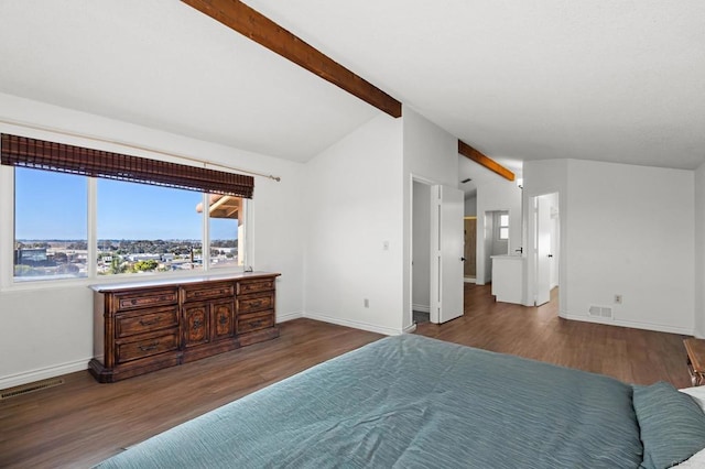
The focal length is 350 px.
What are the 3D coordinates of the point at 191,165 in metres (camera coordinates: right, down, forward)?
(-1.90, -0.81, 4.11)

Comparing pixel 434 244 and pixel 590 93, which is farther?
pixel 434 244

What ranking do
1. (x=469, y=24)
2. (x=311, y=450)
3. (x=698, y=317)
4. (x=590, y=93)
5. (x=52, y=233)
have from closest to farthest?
(x=311, y=450) → (x=469, y=24) → (x=590, y=93) → (x=52, y=233) → (x=698, y=317)

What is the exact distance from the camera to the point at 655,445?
1041mm

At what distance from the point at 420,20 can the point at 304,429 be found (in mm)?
2480

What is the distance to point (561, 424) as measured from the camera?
1.24 metres

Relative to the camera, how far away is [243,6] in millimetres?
2584

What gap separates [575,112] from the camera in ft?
10.6

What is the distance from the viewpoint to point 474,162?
720 centimetres

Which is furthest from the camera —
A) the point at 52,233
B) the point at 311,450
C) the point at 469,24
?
the point at 52,233

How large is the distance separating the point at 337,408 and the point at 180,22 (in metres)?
2.95

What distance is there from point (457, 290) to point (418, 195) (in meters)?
1.72

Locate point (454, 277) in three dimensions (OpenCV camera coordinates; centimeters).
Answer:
(158, 68, 541)

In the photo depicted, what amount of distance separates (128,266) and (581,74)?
14.7 feet

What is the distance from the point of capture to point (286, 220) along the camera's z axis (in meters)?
5.32

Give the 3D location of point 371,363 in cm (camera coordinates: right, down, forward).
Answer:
(10, 68, 182)

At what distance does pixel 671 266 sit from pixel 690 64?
375cm

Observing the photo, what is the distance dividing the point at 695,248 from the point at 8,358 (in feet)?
24.6

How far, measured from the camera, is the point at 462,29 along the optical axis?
7.64 ft

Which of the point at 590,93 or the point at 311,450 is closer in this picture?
the point at 311,450

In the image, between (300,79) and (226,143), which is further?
(226,143)

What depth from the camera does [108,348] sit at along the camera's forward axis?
3041 millimetres

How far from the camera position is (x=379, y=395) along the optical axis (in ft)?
4.84
